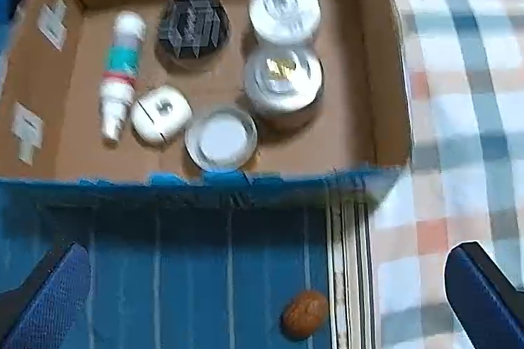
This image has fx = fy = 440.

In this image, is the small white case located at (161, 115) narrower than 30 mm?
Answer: No.
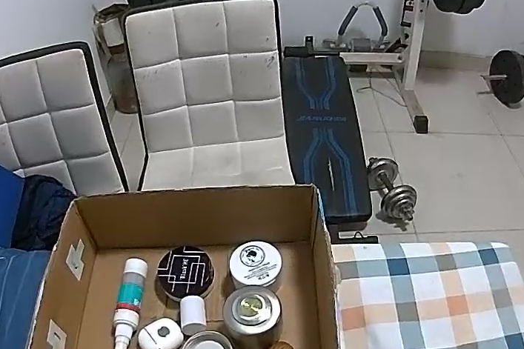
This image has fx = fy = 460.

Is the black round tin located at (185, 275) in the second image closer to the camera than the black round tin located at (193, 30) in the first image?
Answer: No.
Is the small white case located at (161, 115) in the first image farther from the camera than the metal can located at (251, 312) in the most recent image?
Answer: No.
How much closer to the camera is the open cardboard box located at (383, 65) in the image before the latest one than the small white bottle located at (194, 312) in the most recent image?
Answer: 212 mm.
